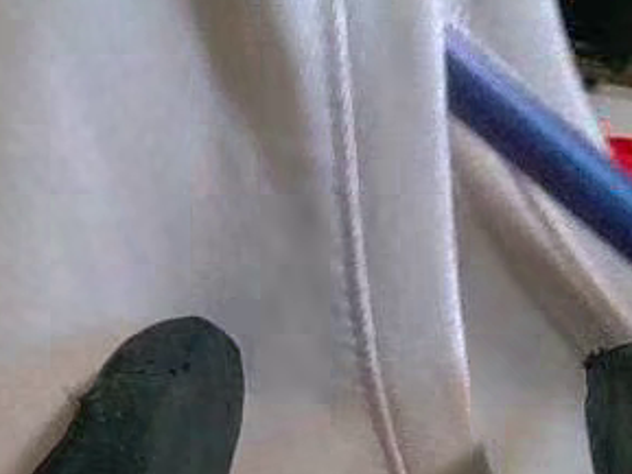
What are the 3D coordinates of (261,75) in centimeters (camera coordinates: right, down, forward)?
(-0.6, -1.8, 10.3)

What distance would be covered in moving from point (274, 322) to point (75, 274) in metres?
0.024

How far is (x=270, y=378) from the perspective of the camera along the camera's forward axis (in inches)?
4.29

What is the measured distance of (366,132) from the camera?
4.02 inches

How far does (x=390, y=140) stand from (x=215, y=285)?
0.088 ft

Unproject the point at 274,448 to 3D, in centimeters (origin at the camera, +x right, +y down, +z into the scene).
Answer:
(-0.5, 2.7, 11.0)

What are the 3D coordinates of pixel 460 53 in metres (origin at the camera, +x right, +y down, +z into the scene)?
(0.016, -0.020, 0.101)

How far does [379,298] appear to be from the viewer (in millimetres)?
105

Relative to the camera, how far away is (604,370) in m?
0.099

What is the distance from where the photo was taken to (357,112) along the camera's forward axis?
0.334ft

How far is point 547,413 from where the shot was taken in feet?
0.370

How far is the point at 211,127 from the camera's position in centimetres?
10.6

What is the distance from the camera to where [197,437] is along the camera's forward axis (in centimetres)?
8.7

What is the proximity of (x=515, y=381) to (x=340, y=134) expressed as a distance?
0.039 m

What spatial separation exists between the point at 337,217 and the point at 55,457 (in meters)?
0.044

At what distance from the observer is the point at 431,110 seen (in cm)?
10.1

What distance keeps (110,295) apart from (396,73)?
0.137 feet

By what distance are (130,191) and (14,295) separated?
0.058 ft
